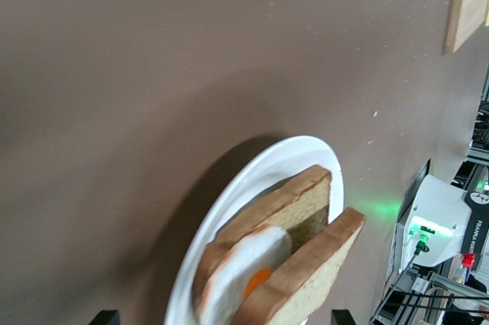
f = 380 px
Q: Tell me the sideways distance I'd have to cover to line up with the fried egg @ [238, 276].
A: Right by 3 mm
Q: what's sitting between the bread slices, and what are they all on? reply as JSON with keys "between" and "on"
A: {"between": "fried egg", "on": "white plate"}
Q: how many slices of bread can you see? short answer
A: two slices
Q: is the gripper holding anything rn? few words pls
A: no, nothing held
